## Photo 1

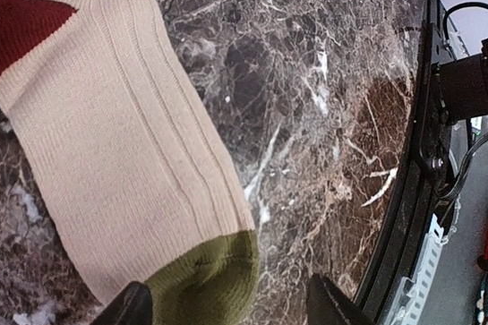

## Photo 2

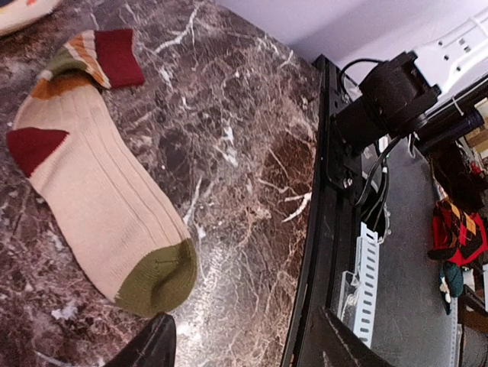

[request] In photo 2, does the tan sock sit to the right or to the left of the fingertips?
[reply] Left
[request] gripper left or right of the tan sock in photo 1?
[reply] Right
